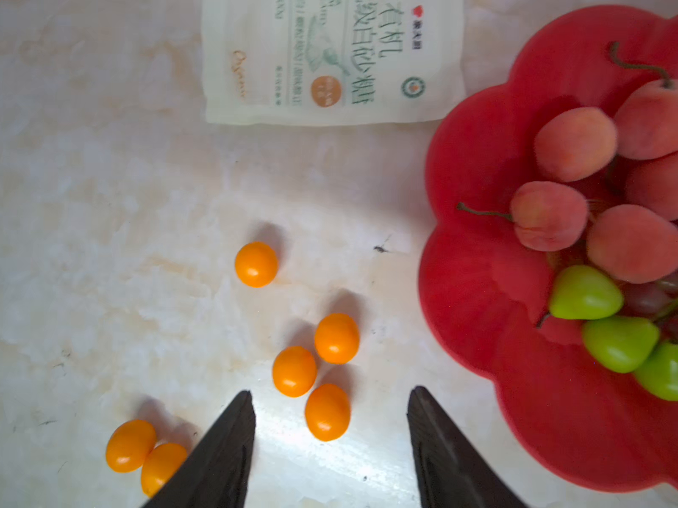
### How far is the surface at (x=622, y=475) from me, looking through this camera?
Around 15.1 centimetres

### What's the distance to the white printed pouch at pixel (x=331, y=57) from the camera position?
Around 22.7 centimetres

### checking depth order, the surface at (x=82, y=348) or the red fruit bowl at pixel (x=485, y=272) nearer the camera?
The red fruit bowl at pixel (x=485, y=272)

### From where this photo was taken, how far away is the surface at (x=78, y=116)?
Around 26.7 centimetres

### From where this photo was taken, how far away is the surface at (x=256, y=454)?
Around 22.9 centimetres

